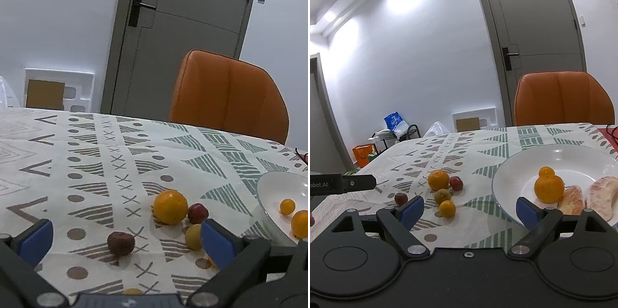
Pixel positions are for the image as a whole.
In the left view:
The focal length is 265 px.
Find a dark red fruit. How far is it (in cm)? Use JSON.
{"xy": [121, 243], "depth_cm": 23.8}
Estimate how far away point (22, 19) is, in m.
1.422
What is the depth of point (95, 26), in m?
1.516
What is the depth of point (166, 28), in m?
1.561
